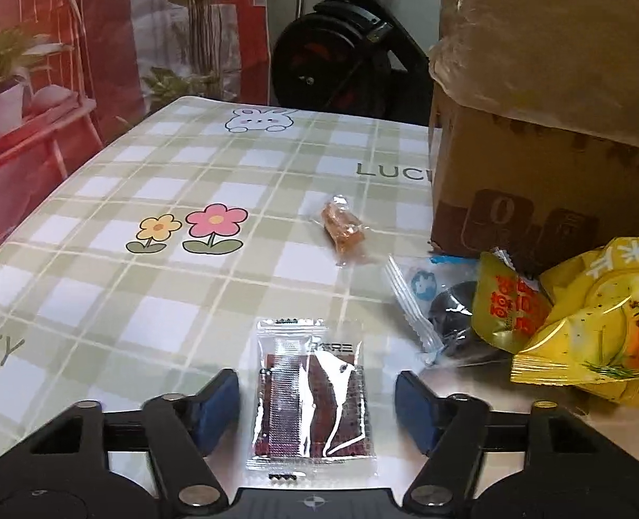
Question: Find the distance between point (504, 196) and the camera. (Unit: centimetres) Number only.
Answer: 18.5

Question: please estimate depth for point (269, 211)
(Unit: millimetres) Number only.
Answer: 254

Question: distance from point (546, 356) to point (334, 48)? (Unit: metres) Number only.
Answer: 1.140

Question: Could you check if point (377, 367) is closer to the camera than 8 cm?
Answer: nope

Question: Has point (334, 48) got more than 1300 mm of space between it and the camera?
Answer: nope

